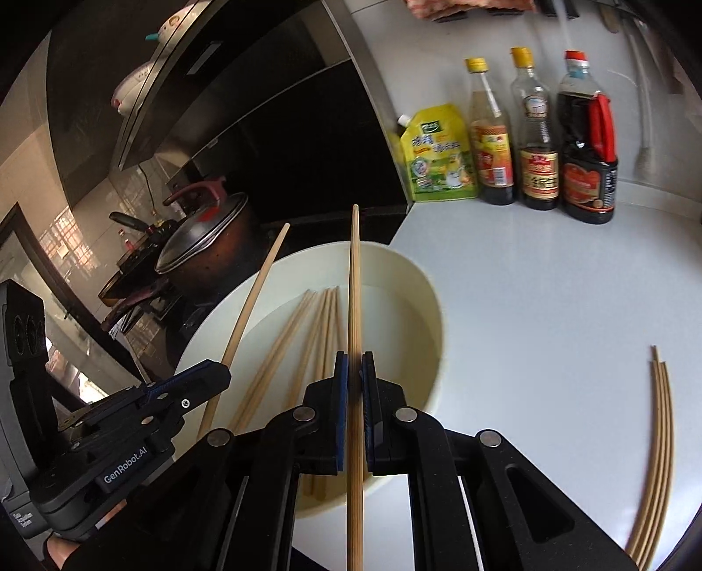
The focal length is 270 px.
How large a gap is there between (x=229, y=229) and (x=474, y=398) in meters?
0.357

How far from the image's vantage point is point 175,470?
51 mm

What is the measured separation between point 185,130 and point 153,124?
0.114 metres

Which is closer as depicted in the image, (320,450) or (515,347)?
(320,450)

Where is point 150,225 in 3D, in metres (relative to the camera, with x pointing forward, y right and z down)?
(1.143, -1.114, -0.413)

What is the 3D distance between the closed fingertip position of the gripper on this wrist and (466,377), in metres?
0.144

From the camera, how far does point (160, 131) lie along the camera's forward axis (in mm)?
548

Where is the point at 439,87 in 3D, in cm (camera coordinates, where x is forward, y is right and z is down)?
(33.6, 14.8, -36.1)

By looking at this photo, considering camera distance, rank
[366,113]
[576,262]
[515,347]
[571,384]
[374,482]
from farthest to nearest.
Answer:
[366,113] > [576,262] > [515,347] > [571,384] > [374,482]

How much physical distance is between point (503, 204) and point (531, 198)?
54 millimetres

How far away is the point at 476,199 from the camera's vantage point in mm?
425

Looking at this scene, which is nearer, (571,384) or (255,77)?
(571,384)

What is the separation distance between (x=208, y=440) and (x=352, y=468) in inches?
2.44

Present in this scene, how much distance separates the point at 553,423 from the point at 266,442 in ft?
0.717

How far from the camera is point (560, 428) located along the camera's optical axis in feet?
0.496

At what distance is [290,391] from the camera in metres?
0.253

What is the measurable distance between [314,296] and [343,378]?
0.250 meters

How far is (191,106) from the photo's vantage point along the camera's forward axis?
1.551 ft

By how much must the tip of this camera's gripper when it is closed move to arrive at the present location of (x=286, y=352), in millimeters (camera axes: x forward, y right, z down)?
(166, -75, 23)

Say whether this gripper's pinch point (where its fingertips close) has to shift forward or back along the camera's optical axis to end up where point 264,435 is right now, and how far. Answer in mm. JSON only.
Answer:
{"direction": "back", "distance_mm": 62}

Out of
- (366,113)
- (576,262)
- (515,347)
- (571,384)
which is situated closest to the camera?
(571,384)

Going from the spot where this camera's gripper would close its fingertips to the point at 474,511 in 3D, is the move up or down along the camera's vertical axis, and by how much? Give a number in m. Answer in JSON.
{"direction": "down", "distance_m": 0.023}

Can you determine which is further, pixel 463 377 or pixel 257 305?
pixel 257 305

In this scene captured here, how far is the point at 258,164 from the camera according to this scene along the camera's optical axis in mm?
551

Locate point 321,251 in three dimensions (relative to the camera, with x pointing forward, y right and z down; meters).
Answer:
(0.318, -0.037, -0.058)

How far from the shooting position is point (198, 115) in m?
0.494

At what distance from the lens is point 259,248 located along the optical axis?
15.46 inches
